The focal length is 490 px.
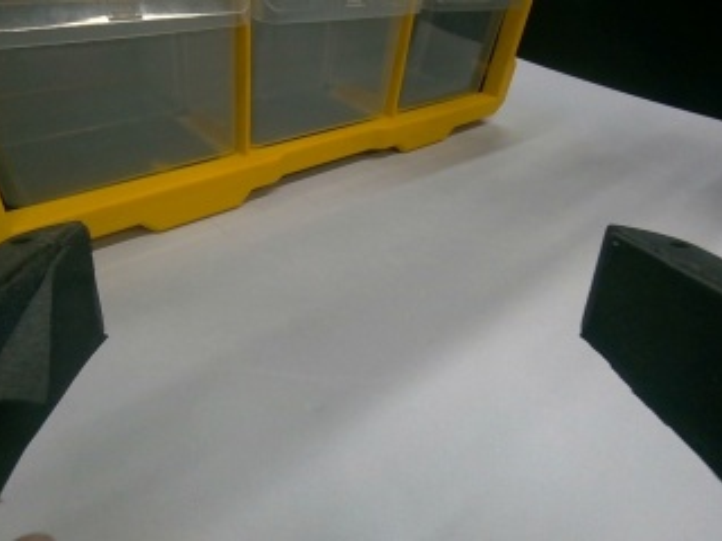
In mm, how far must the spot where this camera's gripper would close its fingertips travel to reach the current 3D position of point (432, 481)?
93

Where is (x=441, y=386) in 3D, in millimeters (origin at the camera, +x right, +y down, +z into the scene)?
(30, 45, 192)

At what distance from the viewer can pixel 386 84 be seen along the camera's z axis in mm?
325

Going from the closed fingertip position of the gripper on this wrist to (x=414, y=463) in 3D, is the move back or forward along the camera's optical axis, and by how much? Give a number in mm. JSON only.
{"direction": "forward", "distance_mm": 56}

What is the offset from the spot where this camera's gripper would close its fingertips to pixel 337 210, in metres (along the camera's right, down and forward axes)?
(-0.010, -0.030, 0.178)

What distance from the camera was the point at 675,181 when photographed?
1.275ft

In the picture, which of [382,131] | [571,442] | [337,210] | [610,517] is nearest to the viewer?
[610,517]

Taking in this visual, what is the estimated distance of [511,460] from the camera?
171 millimetres

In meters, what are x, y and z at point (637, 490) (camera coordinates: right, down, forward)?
(0.091, 0.073, 0.170)

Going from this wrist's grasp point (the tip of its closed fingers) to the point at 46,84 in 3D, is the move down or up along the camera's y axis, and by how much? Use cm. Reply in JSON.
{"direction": "up", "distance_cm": 6.7}

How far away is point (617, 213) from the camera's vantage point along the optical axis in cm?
33.4

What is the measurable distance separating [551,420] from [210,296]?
14.6 cm

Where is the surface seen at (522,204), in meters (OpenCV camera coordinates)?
(0.103, -0.043, 0.326)

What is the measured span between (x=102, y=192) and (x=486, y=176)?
0.246 metres

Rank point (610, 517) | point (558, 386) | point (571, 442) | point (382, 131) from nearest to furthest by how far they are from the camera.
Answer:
point (610, 517) → point (571, 442) → point (558, 386) → point (382, 131)

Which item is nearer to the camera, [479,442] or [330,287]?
[479,442]

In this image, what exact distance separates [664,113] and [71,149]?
559 mm

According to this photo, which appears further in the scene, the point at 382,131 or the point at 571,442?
the point at 382,131

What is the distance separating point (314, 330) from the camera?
205 millimetres

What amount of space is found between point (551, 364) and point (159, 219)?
19.3 cm

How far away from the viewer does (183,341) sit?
0.188 meters

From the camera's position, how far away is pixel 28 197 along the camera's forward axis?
0.636ft

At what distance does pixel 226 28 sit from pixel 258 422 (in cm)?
17.3

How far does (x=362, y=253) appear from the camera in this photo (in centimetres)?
25.5

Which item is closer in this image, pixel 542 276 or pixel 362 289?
pixel 362 289

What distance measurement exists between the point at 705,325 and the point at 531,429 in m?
0.124

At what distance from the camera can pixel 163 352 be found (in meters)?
0.183
